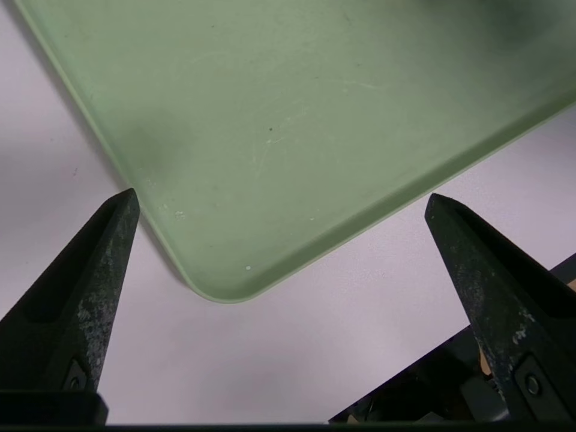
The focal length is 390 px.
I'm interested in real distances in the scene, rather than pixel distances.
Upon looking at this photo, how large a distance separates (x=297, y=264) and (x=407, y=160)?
0.345 ft

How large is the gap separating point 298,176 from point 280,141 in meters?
0.03

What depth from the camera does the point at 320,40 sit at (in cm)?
23.3

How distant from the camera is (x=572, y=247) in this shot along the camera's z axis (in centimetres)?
36.7

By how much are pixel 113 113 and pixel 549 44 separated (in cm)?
31.0

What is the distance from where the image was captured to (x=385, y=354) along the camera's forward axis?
317 mm

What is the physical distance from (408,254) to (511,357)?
0.710ft

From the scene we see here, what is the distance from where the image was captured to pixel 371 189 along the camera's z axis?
0.890 ft

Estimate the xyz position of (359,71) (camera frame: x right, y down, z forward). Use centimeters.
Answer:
(4.4, -9.1, 24.8)

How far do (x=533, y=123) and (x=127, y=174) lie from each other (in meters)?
0.29

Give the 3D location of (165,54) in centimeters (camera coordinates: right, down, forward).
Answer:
(-6.6, -8.7, 20.3)

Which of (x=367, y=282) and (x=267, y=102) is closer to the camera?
(x=267, y=102)

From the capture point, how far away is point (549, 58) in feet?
0.99

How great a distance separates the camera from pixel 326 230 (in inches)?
10.47

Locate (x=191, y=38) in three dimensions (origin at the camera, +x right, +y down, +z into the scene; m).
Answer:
(-0.053, -0.097, 0.206)

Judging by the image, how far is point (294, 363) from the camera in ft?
0.94

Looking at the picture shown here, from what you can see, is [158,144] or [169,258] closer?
[158,144]

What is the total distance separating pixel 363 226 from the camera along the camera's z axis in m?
0.27

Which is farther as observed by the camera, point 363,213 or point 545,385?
point 363,213

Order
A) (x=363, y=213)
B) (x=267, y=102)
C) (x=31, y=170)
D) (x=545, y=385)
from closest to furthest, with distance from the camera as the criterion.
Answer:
(x=545, y=385), (x=31, y=170), (x=267, y=102), (x=363, y=213)

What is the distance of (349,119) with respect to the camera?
0.25 meters

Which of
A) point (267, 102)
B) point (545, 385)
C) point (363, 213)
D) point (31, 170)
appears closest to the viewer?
point (545, 385)

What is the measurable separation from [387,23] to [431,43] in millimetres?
36
